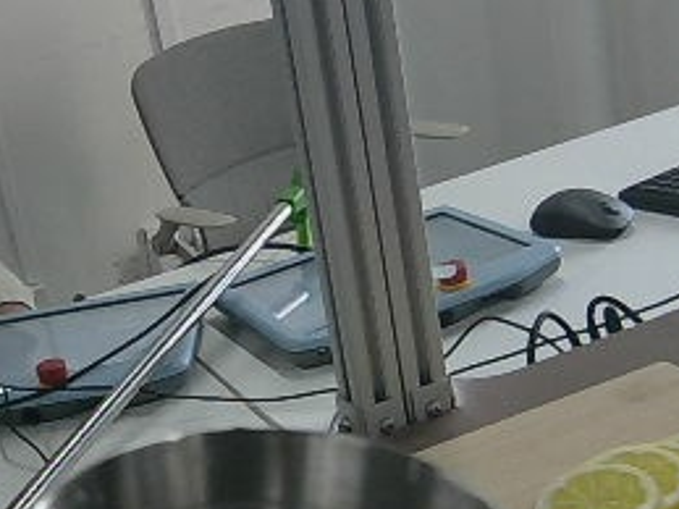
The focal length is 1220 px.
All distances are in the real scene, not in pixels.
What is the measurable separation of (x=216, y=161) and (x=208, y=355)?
1.156 metres

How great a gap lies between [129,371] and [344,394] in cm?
39.1

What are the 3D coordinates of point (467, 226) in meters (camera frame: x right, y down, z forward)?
(0.134, -0.029, 1.327)

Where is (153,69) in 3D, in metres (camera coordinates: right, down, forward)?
(-0.338, -0.337, 2.210)

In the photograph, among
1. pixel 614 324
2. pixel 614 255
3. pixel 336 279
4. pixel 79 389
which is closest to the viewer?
pixel 336 279

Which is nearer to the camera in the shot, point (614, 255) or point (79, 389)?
point (79, 389)

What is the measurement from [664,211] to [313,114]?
76.1 cm

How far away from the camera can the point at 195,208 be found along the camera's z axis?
2.142 meters

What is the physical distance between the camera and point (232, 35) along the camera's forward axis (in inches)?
90.56

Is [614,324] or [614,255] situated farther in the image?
[614,255]

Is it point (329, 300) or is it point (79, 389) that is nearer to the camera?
point (329, 300)

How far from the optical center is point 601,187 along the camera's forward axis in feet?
4.806

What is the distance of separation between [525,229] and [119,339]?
1.531 ft

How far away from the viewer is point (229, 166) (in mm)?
2320

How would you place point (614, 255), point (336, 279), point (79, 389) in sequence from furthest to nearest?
point (614, 255) > point (79, 389) > point (336, 279)

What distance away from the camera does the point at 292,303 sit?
1.216 metres

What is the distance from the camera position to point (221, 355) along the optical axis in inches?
46.41

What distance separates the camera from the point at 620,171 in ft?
4.985

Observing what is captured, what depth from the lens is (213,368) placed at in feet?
3.786

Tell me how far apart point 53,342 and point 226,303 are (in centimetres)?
18.0

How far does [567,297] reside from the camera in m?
1.183

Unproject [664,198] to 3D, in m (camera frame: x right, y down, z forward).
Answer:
(0.342, -0.059, 1.363)

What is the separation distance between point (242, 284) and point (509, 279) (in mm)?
278
